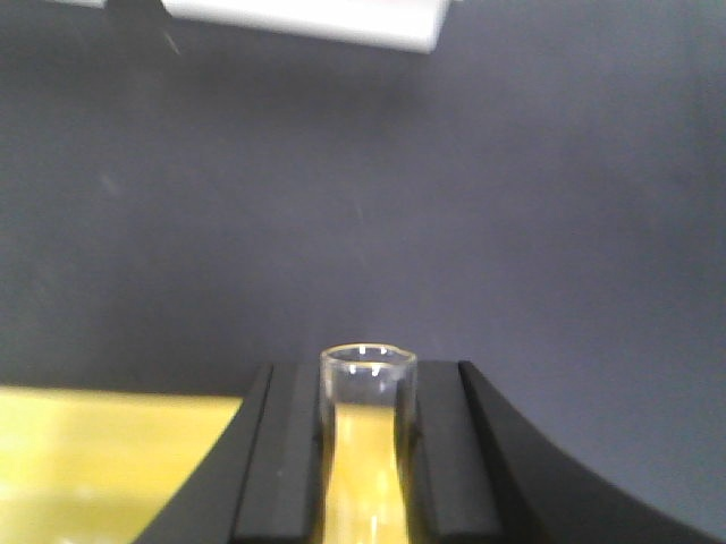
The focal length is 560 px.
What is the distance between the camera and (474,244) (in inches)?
9.42

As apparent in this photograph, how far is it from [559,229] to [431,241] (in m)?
0.058

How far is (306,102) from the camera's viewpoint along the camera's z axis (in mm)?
268

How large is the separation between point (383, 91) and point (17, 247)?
6.83 inches

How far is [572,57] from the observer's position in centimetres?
29.8

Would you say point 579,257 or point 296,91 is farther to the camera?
point 296,91

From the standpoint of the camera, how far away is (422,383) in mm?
104

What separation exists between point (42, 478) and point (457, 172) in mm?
196

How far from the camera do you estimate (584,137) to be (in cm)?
27.3

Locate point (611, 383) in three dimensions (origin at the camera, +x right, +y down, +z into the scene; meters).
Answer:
(0.095, 0.049, 0.215)

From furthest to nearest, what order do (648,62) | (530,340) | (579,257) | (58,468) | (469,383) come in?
(648,62)
(579,257)
(530,340)
(58,468)
(469,383)

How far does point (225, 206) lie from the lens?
23.7 centimetres

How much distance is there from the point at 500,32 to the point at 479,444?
0.874 ft

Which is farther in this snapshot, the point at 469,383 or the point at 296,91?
the point at 296,91

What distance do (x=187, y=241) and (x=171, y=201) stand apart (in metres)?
0.022

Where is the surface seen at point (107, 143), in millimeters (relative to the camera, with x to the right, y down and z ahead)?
(-113, -49, 247)

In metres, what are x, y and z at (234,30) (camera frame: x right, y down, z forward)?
(-0.066, -0.115, 0.285)

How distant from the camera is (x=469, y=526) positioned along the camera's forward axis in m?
0.075

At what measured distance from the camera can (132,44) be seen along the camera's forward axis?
27.5 cm

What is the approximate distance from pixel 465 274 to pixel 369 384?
13.6cm

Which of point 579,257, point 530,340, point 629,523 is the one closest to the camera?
point 629,523

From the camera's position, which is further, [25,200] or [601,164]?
[601,164]

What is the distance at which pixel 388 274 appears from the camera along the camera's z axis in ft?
0.750
